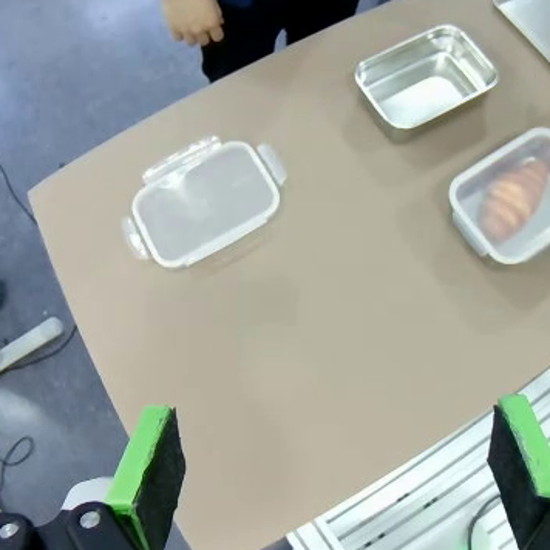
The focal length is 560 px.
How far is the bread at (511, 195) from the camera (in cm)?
74.3
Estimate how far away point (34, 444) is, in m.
1.461
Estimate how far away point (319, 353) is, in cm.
68.0
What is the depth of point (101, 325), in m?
0.689
